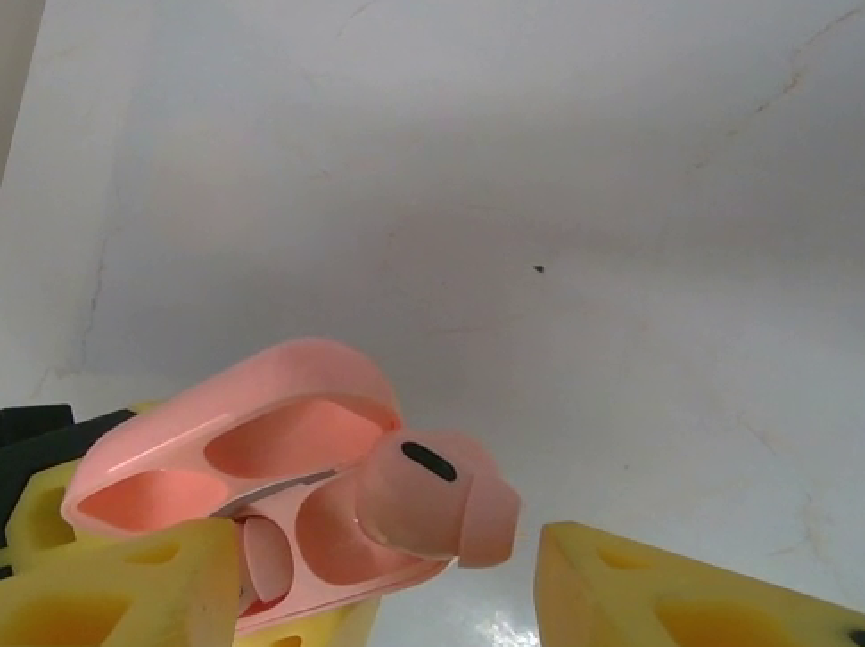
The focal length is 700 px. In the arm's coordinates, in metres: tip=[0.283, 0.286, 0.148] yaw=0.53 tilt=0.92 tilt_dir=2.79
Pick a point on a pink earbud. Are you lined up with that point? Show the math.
Pink earbud: at (436, 498)
Where the gripper would land if it went straight down: (411, 549)
Gap right in the picture ≈ 0.005 m
Gap up in the picture ≈ 0.008 m
Picture right, in the arm's axes = (cos(yaw), sin(yaw)) = (cos(0.53), sin(0.53)) = (0.863, 0.506)
Picture up, in the arm's axes = (-sin(yaw), cos(yaw)) = (-0.506, 0.863)
Move = gap right · picture right + gap up · picture up = 0.005 · (0.863, 0.506) + 0.008 · (-0.506, 0.863) = (0.000, 0.009) m
Target = tip + move = (0.283, 0.286) + (0.000, 0.009) = (0.283, 0.295) m
Distance to move = √(0.000² + 0.009²) = 0.009 m
Lined up (within 0.02 m)? 0.009 < 0.02, so yes
